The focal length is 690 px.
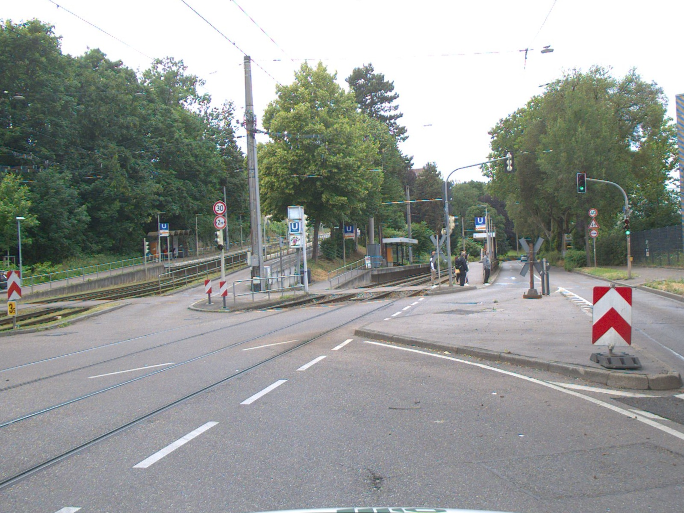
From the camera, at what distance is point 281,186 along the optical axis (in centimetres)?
4625

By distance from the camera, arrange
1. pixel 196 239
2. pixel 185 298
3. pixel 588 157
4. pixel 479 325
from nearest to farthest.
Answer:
1. pixel 479 325
2. pixel 185 298
3. pixel 588 157
4. pixel 196 239

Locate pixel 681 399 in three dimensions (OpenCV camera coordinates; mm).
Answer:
(3700, 1480, 7457)

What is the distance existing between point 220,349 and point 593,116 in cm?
4533

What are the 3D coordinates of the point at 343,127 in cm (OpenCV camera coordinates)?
(6, -819, 4587)

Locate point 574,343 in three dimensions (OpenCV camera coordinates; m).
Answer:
(3.81, 1.35, 11.26)

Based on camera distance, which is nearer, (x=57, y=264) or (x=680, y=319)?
(x=680, y=319)

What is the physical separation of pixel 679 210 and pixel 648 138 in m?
7.20

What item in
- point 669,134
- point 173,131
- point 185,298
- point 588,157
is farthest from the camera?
point 173,131

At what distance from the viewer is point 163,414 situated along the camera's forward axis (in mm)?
7444

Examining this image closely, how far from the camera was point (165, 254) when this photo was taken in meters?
68.0

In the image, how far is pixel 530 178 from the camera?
63217 mm

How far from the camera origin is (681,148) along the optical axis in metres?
52.9

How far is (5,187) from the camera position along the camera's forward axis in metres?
45.8

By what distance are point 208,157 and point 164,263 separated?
18885mm

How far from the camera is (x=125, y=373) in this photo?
1066 centimetres

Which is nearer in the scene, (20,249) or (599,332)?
(599,332)

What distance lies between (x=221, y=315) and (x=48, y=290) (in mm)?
22316

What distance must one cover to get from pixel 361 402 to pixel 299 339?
6.59 meters

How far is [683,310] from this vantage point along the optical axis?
18.9 meters

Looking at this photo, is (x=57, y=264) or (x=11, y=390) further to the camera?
(x=57, y=264)

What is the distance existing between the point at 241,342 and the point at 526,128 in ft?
212

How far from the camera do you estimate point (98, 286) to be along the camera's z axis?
45.8 meters
